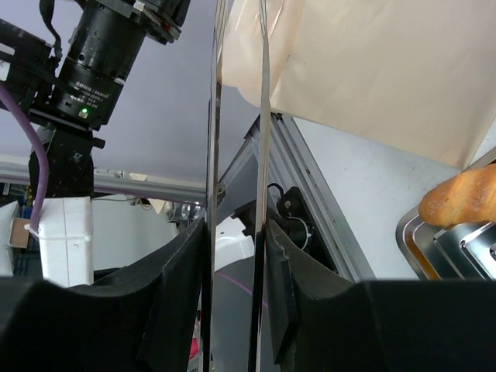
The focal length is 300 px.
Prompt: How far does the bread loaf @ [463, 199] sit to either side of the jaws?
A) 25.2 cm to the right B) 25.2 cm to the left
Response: A

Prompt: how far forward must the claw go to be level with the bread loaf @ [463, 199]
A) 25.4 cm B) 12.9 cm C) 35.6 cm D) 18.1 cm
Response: B

